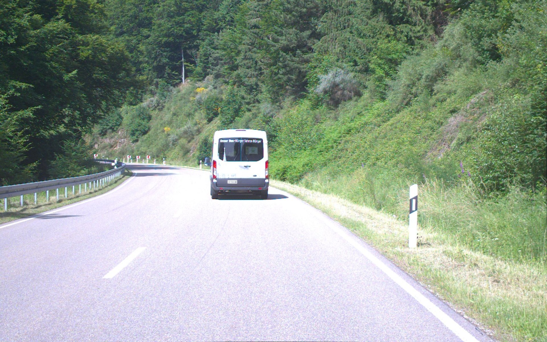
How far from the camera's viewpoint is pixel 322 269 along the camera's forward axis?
13215 mm

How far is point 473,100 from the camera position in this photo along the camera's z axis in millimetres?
40870

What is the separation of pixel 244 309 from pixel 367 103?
2373 inches

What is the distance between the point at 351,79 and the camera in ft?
253

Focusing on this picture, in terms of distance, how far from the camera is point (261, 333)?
27.5ft

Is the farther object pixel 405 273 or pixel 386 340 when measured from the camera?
pixel 405 273

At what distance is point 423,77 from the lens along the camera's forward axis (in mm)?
52217

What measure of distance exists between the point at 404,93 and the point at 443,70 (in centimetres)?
412

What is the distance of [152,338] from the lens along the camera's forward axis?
8192 millimetres

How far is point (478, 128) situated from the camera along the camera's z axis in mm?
33009

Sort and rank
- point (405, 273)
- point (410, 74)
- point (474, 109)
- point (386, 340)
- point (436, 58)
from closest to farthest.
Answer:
1. point (386, 340)
2. point (405, 273)
3. point (474, 109)
4. point (436, 58)
5. point (410, 74)

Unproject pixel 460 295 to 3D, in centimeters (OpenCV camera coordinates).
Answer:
(208, 140, 1076)

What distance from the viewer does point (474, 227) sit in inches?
774

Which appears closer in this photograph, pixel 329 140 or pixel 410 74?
pixel 410 74

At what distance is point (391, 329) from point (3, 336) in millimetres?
3377

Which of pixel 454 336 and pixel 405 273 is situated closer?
pixel 454 336

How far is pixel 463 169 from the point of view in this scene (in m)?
27.7

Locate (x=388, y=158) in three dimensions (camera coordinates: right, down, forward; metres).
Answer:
(5.23, -0.42, 43.63)

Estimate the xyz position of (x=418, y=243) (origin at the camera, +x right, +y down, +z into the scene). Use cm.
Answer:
(244, 125, 1624)

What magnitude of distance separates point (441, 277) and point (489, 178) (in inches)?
431

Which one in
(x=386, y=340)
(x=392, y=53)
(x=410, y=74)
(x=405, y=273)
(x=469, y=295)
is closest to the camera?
(x=386, y=340)

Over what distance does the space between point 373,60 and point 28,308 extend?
67392 millimetres

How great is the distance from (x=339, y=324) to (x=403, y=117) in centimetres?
4136
